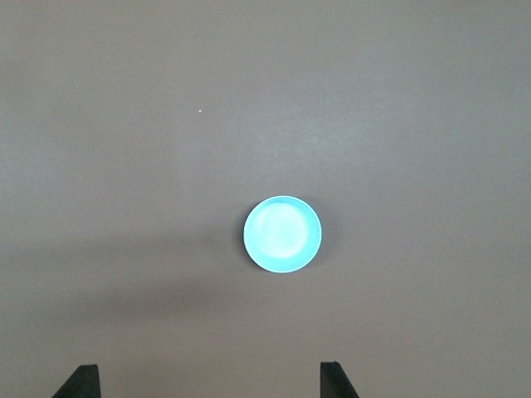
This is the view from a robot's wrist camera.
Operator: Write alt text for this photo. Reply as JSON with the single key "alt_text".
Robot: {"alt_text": "A round light blue object on a plain grey-brown surface, with two dark gripper tips at the bottom edge."}
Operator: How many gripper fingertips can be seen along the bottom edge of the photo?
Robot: Two
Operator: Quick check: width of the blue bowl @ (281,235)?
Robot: 0.124 metres.
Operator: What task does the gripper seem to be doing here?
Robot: Probably reaching for a round object
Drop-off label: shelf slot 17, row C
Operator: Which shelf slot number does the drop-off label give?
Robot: Slot 17
